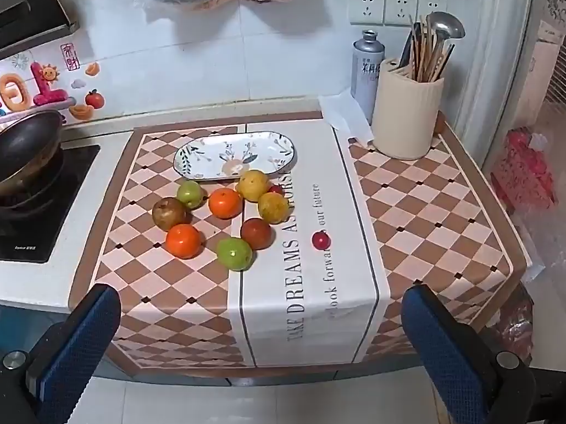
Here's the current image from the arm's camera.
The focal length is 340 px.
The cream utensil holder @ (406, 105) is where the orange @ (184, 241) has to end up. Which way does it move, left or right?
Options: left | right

right

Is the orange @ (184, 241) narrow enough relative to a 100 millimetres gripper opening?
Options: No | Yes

Yes

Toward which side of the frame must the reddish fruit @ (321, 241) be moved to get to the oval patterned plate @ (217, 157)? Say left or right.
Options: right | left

left

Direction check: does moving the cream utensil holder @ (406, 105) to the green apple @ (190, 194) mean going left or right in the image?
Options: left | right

left

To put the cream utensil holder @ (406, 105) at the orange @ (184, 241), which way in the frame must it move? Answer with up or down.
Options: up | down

down

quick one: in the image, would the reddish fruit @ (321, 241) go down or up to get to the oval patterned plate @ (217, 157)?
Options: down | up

up

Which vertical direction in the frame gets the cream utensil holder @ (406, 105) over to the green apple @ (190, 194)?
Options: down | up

down

